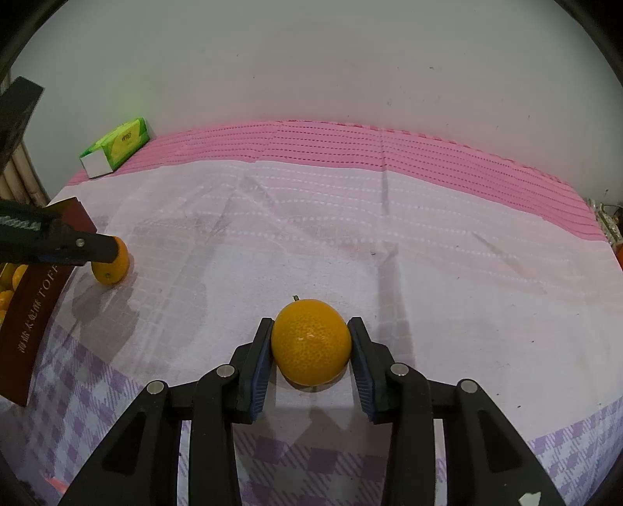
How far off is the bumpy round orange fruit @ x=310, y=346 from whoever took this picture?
0.091 m

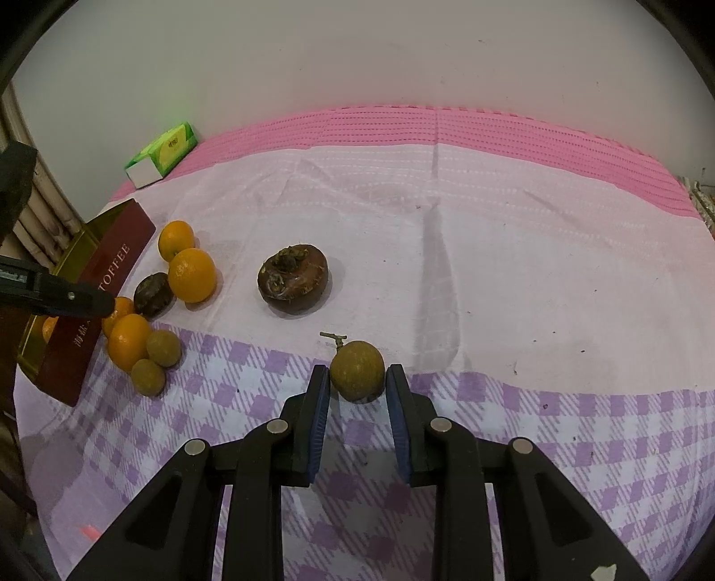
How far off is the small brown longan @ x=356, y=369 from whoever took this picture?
0.111 m

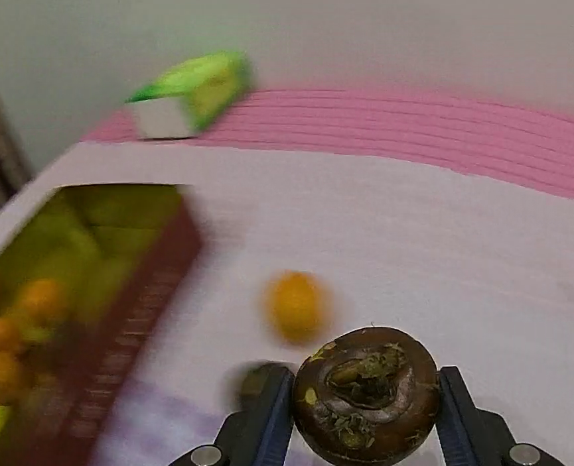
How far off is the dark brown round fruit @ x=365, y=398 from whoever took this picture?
0.095 m

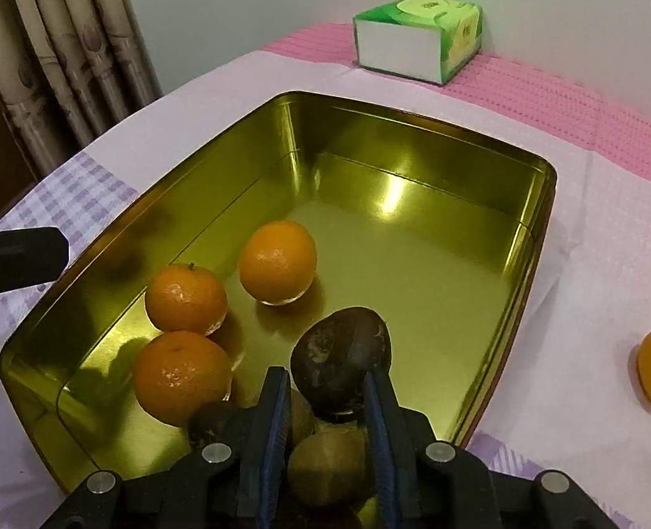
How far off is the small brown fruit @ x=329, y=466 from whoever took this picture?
0.092 m

